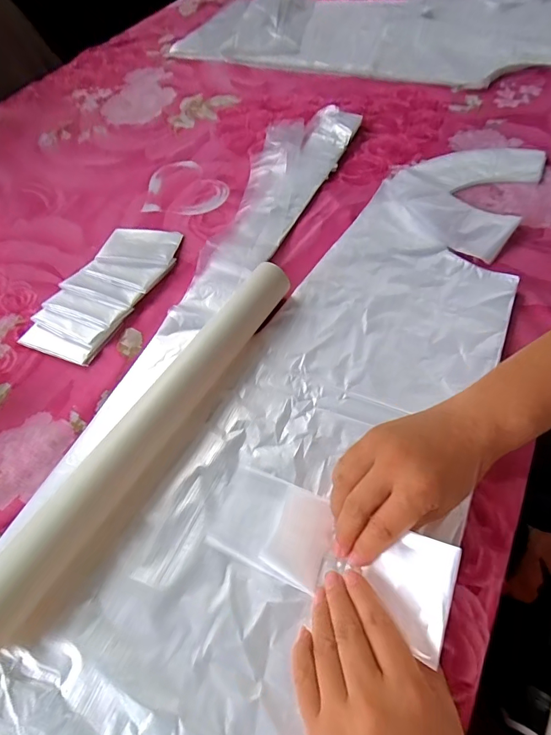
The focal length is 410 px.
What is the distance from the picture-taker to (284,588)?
0.277 m

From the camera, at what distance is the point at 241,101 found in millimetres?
655

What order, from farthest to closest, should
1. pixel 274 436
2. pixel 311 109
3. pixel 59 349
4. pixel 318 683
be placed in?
pixel 311 109
pixel 59 349
pixel 274 436
pixel 318 683

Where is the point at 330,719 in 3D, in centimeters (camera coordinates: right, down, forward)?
(2.7, 17.2, 20.0)

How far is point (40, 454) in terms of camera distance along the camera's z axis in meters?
0.344

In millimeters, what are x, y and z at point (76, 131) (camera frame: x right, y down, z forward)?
(-307, -364, 630)

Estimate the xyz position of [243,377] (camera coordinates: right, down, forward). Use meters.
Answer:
(-0.029, 0.009, 0.369)

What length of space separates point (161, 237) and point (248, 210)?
0.110 meters

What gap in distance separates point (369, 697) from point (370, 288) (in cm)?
32.7

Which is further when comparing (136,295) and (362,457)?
(136,295)

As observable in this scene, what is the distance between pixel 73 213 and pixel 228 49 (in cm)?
46.2

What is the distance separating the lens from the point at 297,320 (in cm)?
40.1

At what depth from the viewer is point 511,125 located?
56.7 centimetres

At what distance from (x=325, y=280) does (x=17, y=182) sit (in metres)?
0.478

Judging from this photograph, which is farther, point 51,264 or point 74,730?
point 51,264

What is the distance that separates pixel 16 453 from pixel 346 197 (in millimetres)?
448

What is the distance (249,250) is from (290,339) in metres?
0.115

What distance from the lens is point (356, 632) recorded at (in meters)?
0.228

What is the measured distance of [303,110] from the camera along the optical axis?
2.058 feet

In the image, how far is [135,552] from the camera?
0.957ft

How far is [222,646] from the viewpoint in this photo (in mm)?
259

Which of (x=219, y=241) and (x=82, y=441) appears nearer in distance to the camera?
(x=82, y=441)

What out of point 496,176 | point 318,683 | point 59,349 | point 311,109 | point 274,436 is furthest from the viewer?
point 311,109
